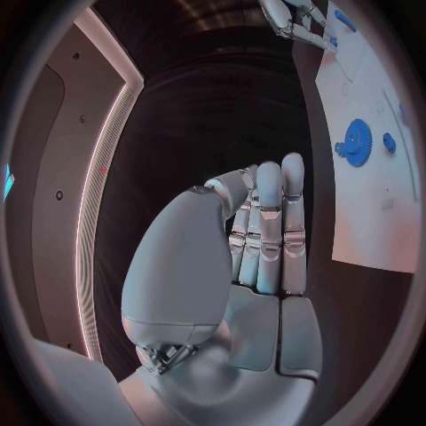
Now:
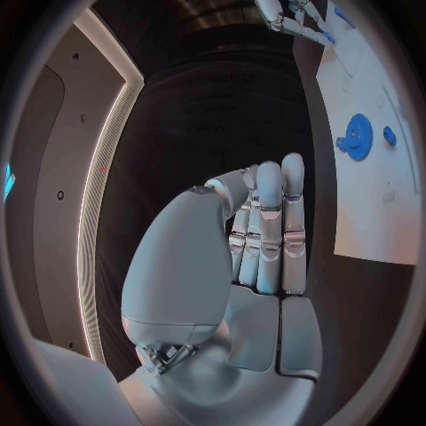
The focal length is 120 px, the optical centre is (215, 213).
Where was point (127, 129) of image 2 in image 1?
[126, 129]
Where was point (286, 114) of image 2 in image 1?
[285, 116]
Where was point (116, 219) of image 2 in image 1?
[115, 220]
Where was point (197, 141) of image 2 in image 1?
[196, 143]
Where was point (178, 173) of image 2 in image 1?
[177, 175]
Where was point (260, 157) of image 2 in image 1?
[259, 158]
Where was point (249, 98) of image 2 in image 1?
[249, 100]
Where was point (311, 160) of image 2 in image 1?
[310, 162]
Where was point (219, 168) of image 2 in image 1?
[218, 168]
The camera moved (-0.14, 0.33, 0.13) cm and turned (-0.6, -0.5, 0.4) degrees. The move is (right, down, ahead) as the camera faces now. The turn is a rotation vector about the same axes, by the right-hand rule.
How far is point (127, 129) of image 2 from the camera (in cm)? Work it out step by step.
Match in image 1: (126, 129)
Lens distortion: too large to triangulate
Depth by eye ≈ 98.4 cm
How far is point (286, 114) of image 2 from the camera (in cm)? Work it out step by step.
Match in image 1: (285, 116)
Lens distortion: too large to triangulate
Depth by eye ≈ 57.8 cm
